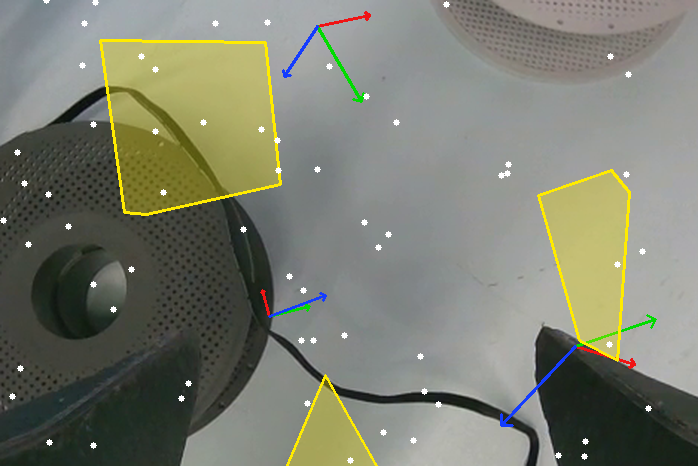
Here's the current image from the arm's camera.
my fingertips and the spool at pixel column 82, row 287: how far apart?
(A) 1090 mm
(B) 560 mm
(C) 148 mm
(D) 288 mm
D
